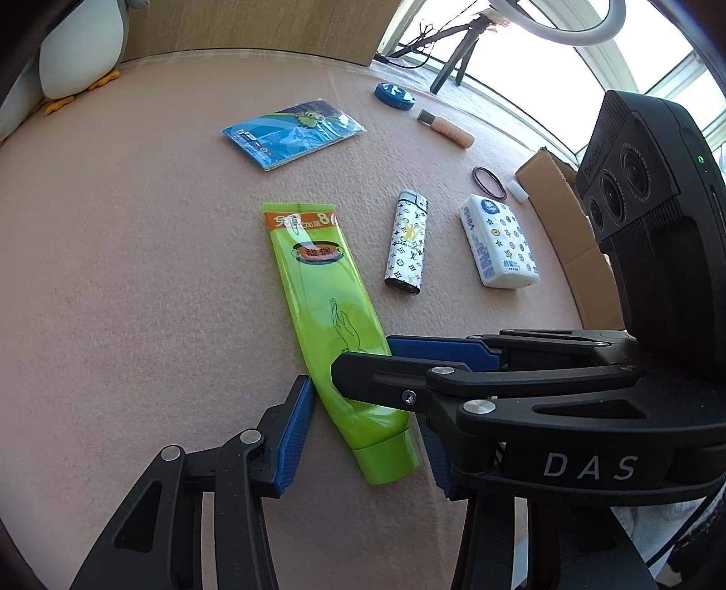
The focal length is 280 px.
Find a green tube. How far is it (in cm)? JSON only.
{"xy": [331, 308], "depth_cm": 13.2}
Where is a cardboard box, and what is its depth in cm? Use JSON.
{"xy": [545, 177], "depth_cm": 28.1}
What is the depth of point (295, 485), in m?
0.11
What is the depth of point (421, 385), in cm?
8.5
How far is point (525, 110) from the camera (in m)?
0.56
